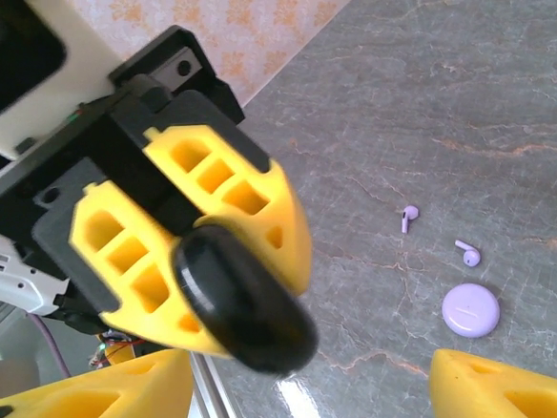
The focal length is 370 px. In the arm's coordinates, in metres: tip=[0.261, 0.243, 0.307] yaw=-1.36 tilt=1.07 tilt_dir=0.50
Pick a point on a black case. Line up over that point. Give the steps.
Black case: pixel (243, 305)
Where the gripper would land: (310, 366)
Gap right in the picture ~ -0.005 m
Gap up in the picture ~ 0.009 m
Picture right, in the arm's axes = (cos(yaw), sin(yaw)) = (cos(-1.36), sin(-1.36)) = (0.209, -0.978)
Picture up, in the arm's axes = (-sin(yaw), cos(yaw)) = (0.978, 0.209)
Move = gap right * picture right + gap up * picture up = -0.005 * (0.209, -0.978) + 0.009 * (0.978, 0.209) = (0.008, 0.007) m
Goal = tip + move = (0.261, 0.243) + (0.008, 0.007) = (0.269, 0.250) m
Distance to move = sqrt(0.008**2 + 0.007**2) = 0.011 m
Lined up already (within 0.02 m)? 0.011 < 0.02, so yes
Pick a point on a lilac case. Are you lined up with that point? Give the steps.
Lilac case: pixel (470, 309)
Where the gripper would land: (310, 366)
Gap right in the picture ~ 0.024 m
Gap up in the picture ~ 0.092 m
Picture right, in the arm's axes = (cos(yaw), sin(yaw)) = (cos(-1.36), sin(-1.36)) = (0.209, -0.978)
Picture up, in the arm's axes = (-sin(yaw), cos(yaw)) = (0.978, 0.209)
Move = gap right * picture right + gap up * picture up = 0.024 * (0.209, -0.978) + 0.092 * (0.978, 0.209) = (0.095, -0.004) m
Goal = tip + move = (0.261, 0.243) + (0.095, -0.004) = (0.356, 0.239) m
Distance to move = sqrt(0.095**2 + (-0.004)**2) = 0.095 m
Lined up (within 0.02 m)? 0.095 >= 0.02, so no
